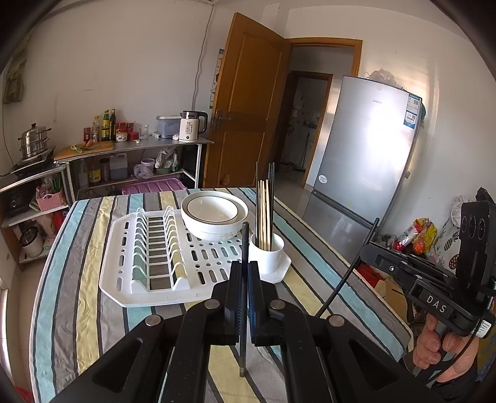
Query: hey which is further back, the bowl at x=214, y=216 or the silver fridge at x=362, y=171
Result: The silver fridge.
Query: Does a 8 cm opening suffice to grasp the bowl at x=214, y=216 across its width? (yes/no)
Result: No.
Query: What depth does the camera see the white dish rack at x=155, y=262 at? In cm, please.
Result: Around 35.1 cm.
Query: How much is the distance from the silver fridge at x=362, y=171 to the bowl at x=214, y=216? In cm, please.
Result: Around 85.7 cm.
